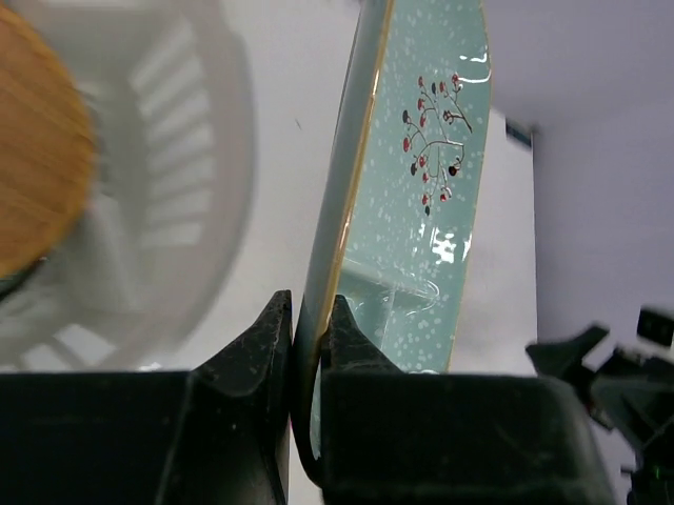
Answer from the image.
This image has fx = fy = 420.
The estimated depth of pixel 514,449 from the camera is 30 mm.
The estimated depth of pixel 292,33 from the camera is 479 mm.
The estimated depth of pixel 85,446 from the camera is 31 mm.
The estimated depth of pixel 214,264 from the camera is 396 mm.
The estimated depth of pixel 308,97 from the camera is 487 mm.
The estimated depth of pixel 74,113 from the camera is 250 mm.
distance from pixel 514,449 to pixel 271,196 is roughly 427 mm
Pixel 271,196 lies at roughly 443 mm from the camera.
